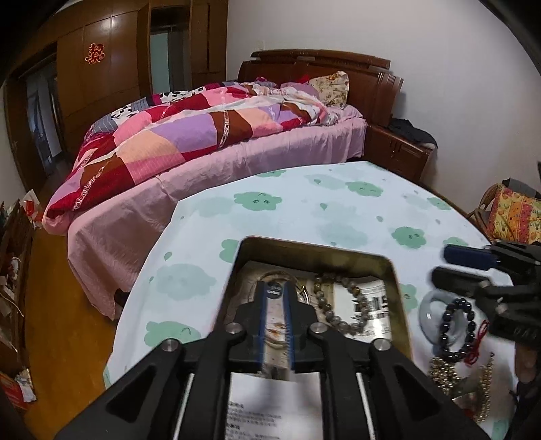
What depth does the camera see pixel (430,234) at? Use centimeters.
Somewhere near 26.1 cm.

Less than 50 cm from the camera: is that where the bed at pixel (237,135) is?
Nope

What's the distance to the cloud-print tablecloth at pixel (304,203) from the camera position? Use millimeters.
It's 292 mm away.

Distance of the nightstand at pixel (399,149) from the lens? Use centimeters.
Close to 120.1 cm.

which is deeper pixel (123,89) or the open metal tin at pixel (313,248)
Looks like pixel (123,89).

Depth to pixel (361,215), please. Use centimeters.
The camera is 28.4 cm from pixel (361,215).

